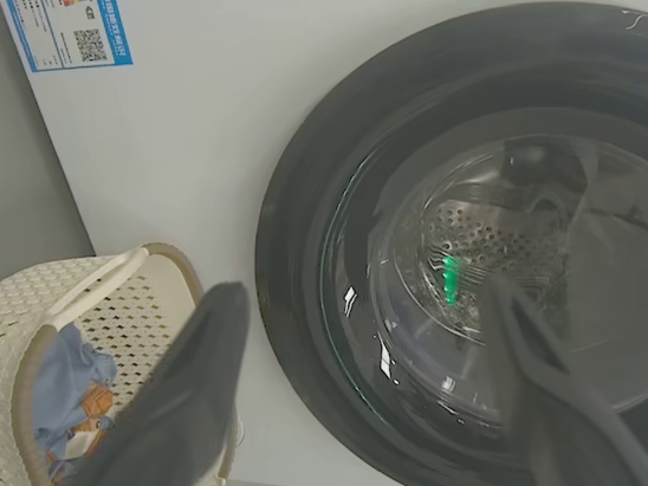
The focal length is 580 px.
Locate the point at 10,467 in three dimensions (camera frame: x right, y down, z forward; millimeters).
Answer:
(-219, 158, 428)

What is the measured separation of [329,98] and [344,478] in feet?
1.527

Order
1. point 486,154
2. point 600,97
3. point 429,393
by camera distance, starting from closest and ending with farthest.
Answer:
point 600,97
point 486,154
point 429,393

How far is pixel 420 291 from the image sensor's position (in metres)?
0.588

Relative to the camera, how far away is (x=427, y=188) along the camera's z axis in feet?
1.659

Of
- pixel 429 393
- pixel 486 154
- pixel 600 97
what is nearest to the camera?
pixel 600 97

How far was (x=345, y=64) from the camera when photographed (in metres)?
0.455

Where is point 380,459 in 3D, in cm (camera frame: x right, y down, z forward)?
(5.8, 22.1, 59.2)

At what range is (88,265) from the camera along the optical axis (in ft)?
1.655

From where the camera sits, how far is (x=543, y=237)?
1.719 ft

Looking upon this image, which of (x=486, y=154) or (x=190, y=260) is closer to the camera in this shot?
(x=486, y=154)

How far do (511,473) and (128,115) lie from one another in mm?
494

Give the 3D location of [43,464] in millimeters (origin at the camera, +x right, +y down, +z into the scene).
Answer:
(-189, 150, 412)

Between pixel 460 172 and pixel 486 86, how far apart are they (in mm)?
109

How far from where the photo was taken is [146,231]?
595 millimetres

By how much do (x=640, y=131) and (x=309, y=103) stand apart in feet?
0.848

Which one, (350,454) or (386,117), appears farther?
(350,454)

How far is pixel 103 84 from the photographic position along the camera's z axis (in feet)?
1.729

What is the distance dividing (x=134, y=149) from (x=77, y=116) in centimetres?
6.0

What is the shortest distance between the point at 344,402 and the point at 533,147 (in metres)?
0.301

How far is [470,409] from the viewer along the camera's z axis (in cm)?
57.9

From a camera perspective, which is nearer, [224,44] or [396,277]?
[224,44]

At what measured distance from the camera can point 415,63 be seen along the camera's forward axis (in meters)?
0.411
